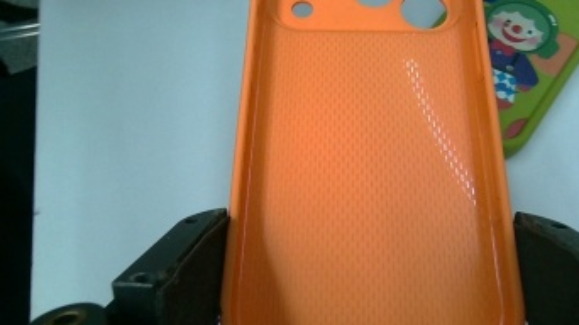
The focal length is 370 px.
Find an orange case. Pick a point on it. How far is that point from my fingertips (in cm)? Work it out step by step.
Where the fingertips would meet: pixel (361, 224), depth ≈ 11.2 cm
Orange case: pixel (373, 288), depth ≈ 8.6 cm
Ahead = object depth − fingertip depth = 8.6 − 11.2 = -2.6 cm
Right of the fingertips ≈ 0.1 cm
Down from the fingertips ≈ 1.3 cm
Distance = √(ahead² + right² + down²) = √((-2.6)² + 0.1² + 1.3²) = 2.9 cm
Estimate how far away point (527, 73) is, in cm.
19.0
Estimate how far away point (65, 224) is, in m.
0.18
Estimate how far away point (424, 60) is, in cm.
10.8
